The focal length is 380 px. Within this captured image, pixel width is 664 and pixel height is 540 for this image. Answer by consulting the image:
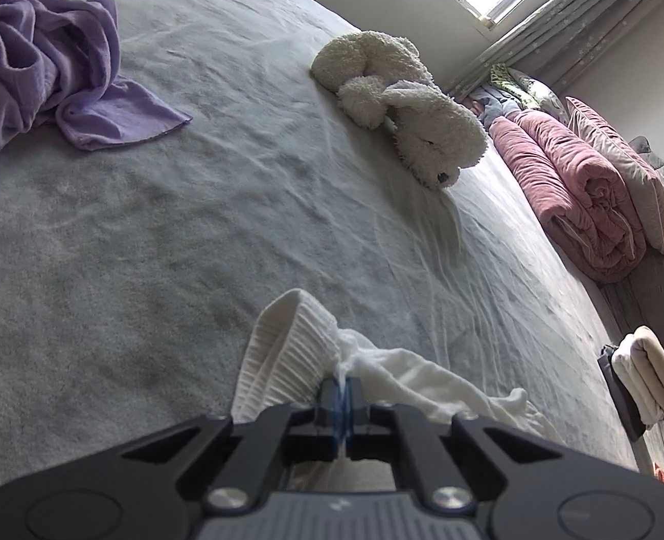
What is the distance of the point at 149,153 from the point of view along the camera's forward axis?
7.89 inches

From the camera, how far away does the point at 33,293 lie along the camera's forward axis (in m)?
0.12

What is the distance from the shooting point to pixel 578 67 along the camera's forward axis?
1967 mm

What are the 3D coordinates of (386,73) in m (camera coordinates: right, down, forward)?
(0.075, -0.279, 0.487)

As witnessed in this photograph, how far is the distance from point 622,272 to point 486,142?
3.526 ft

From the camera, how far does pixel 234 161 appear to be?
245mm

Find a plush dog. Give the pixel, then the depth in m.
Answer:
(405, 105), 0.430 m

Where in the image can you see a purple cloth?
(32, 63)

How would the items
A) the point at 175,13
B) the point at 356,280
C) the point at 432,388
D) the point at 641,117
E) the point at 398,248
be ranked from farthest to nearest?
the point at 641,117
the point at 175,13
the point at 398,248
the point at 356,280
the point at 432,388

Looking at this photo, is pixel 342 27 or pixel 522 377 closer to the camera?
pixel 522 377

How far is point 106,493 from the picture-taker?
5.1 cm

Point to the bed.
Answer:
(139, 222)

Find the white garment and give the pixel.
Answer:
(293, 355)

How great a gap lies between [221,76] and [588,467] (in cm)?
37.6

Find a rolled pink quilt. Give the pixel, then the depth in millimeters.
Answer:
(579, 187), 962 millimeters

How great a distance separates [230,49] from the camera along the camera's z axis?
372 millimetres

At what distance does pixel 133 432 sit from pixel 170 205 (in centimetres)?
11.7

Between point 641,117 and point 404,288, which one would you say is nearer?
point 404,288

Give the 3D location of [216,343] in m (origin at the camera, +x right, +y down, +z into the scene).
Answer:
(-0.051, 0.032, 0.163)

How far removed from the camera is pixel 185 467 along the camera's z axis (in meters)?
0.06

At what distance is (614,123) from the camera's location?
1.64 metres

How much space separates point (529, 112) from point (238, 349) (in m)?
1.56
